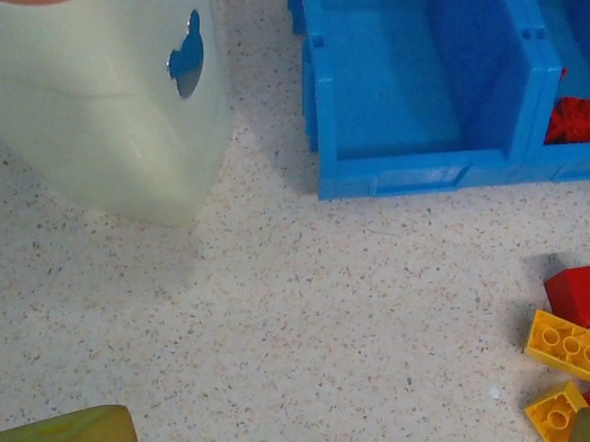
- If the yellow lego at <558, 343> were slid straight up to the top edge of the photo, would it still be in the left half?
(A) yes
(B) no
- B
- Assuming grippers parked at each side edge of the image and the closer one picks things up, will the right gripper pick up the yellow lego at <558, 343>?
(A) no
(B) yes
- B
